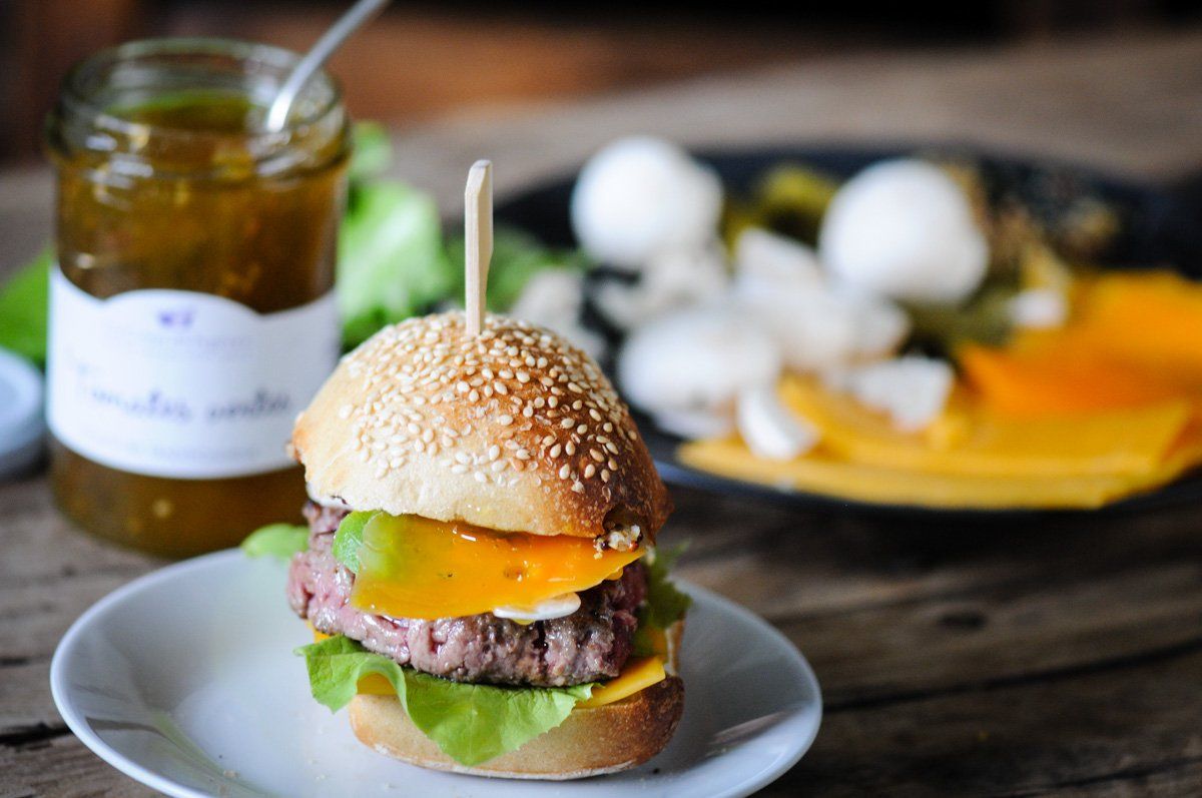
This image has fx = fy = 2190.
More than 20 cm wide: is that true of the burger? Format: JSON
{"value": false}
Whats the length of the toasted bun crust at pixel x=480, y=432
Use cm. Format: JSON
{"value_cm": 8}
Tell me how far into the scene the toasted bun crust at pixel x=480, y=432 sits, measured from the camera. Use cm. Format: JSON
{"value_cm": 49}
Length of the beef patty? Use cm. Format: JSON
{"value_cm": 8}
